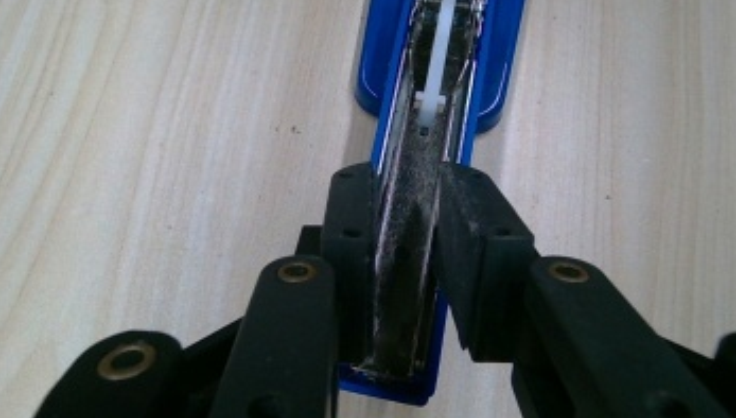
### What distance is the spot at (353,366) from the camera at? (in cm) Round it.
Along the camera's viewing axis, the spot at (353,366) is 9cm out.

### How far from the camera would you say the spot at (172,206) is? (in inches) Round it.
The z-distance from the camera to the spot at (172,206) is 6in.

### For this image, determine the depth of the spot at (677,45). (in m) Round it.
From the viewpoint of this photo, the spot at (677,45) is 0.16m away.

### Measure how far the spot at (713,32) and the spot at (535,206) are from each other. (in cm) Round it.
The real-world distance between the spot at (713,32) and the spot at (535,206) is approximately 10cm.

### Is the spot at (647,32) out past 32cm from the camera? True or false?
false

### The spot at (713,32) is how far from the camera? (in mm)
The spot at (713,32) has a depth from the camera of 163mm.

